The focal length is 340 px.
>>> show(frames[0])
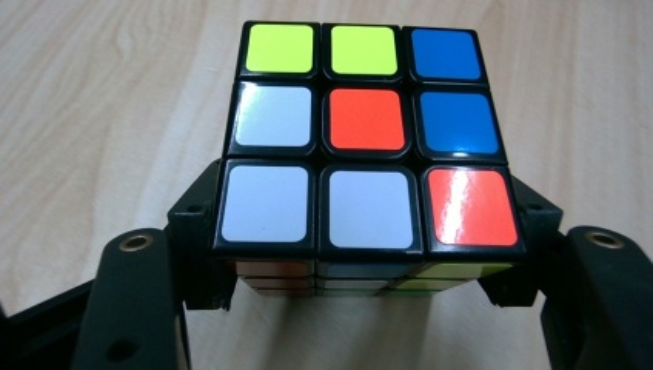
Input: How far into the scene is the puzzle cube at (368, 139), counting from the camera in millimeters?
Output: 70 millimetres
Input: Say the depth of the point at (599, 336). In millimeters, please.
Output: 53 millimetres
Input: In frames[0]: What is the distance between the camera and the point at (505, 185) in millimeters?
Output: 67 millimetres
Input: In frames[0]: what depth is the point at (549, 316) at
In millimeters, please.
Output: 72 millimetres
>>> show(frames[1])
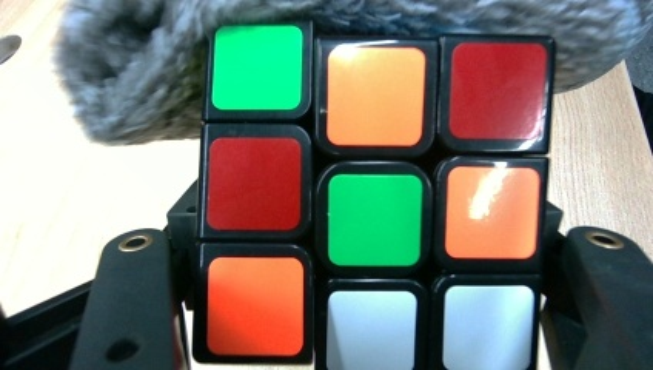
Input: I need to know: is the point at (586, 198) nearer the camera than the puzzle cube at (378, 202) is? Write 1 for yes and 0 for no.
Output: 0
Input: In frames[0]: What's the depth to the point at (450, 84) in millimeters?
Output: 76 millimetres
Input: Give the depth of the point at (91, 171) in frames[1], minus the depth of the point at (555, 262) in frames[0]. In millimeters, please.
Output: 157 millimetres
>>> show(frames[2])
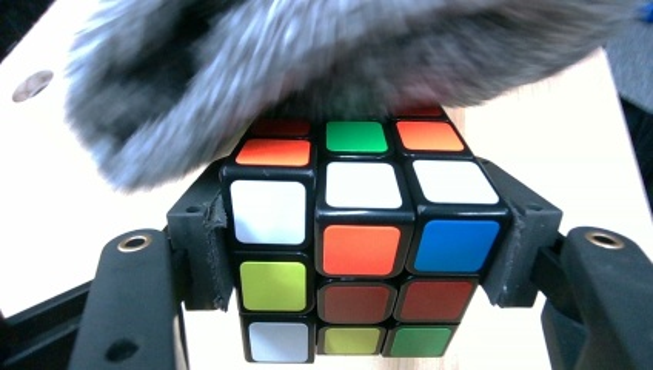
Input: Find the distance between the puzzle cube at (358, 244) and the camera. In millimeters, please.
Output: 77 millimetres
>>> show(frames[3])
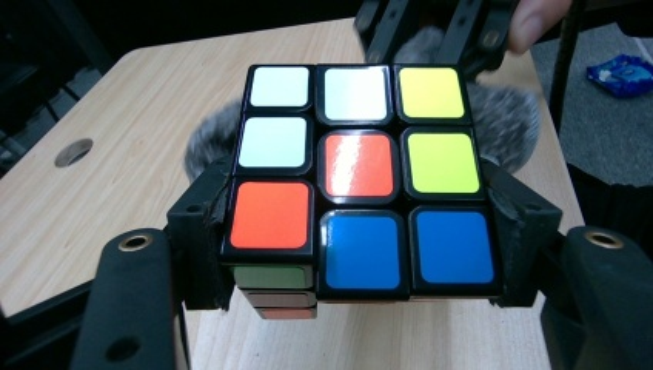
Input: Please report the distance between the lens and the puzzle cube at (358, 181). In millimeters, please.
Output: 88 millimetres
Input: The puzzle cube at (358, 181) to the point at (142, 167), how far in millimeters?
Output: 342 millimetres
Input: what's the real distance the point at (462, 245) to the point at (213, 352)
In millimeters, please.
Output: 195 millimetres
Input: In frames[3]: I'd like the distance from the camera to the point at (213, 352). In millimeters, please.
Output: 215 millimetres
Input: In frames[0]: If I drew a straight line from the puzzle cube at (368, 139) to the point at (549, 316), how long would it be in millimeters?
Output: 55 millimetres
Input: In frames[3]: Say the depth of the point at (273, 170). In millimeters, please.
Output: 87 millimetres
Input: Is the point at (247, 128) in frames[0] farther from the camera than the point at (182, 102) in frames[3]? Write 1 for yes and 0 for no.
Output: 0
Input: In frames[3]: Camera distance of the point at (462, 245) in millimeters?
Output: 81 millimetres
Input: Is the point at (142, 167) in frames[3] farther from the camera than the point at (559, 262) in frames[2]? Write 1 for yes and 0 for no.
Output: 1
